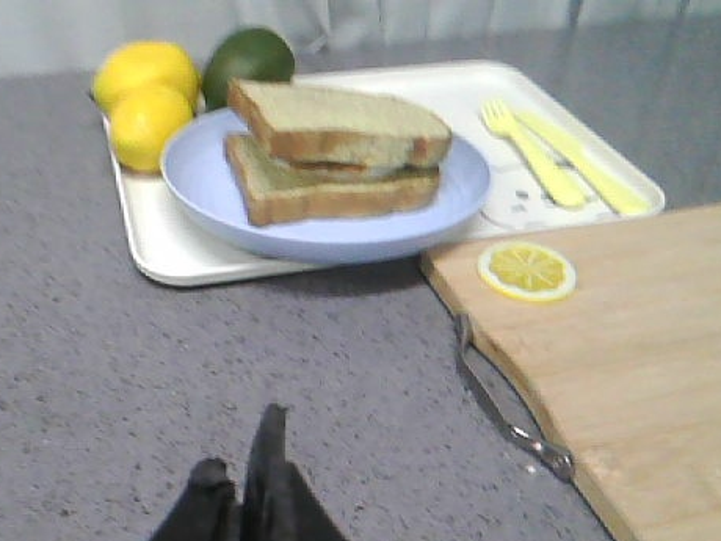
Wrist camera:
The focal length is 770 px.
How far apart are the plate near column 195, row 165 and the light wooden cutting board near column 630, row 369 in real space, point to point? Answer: ~32.1 centimetres
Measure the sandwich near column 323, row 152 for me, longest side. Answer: Maybe 15.5 centimetres.
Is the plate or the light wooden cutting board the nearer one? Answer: That's the light wooden cutting board.
